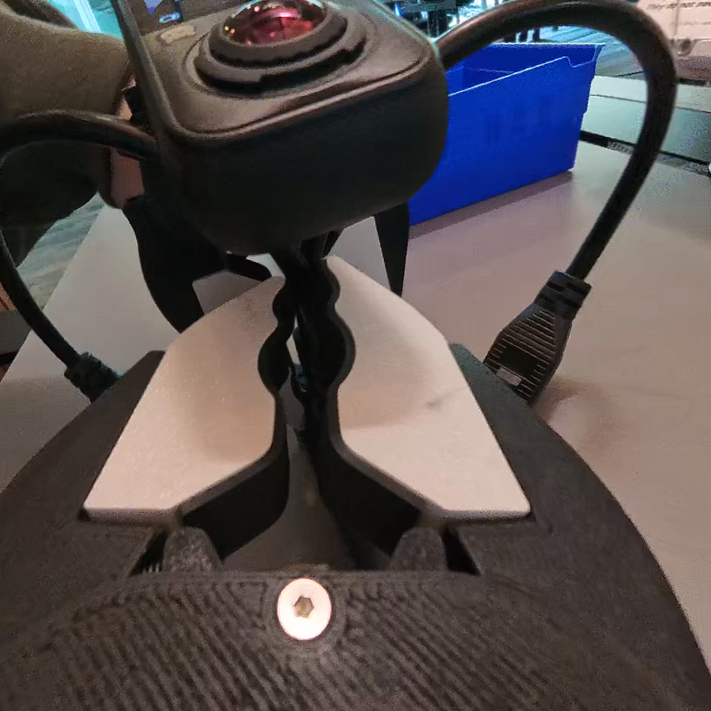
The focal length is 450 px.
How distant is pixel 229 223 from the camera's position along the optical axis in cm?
6.3

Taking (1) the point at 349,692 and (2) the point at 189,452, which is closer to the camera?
(1) the point at 349,692

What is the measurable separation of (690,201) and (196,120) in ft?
1.320

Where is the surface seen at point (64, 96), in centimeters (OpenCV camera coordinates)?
(-11.5, -10.2, 15.3)

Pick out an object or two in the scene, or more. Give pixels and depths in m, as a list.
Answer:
- ribbed connector [534,339]: 0.216 m
- blue bin [511,135]: 0.375 m
- grey table [697,426]: 0.215 m

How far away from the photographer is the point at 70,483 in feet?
0.216

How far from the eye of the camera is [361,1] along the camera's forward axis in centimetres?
6.7

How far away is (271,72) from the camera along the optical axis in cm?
5.6

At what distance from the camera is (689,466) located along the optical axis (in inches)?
7.99

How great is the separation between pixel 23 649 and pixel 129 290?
425 mm

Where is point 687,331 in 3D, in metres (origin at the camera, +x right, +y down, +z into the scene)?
(0.169, -0.016, 0.255)

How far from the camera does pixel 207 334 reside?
0.094 meters

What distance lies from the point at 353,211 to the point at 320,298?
0.183 feet

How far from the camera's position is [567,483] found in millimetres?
75

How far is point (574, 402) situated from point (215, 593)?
216 mm

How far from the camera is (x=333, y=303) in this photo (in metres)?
0.107

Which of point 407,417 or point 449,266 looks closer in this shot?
point 407,417
